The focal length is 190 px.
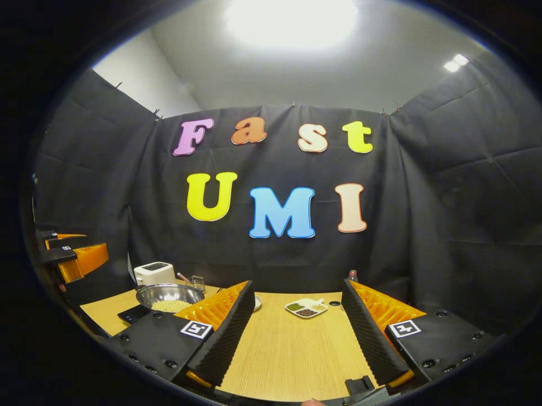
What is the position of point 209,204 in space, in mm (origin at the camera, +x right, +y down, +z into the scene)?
(-369, 8, 1033)

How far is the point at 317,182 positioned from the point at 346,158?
268 millimetres

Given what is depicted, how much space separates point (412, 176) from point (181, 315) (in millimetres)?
1077

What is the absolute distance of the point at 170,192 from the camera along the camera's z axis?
3.473 ft

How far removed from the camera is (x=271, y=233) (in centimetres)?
96.5

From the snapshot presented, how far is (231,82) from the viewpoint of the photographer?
5.478 feet

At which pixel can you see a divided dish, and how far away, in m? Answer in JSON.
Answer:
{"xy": [306, 308], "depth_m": 0.648}

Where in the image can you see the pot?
[170, 296]

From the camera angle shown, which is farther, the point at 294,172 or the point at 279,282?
the point at 294,172

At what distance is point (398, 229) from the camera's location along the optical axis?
80.1cm

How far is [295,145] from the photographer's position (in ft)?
3.504

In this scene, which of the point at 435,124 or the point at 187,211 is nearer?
the point at 435,124

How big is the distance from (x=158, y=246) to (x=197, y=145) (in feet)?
2.617

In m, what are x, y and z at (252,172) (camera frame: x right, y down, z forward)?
(-0.111, -0.202, 1.054)

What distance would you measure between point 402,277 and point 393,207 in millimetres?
450

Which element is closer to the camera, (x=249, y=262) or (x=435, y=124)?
(x=435, y=124)

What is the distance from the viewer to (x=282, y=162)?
41.30 inches

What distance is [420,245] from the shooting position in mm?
602

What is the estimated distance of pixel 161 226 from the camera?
101.7 centimetres
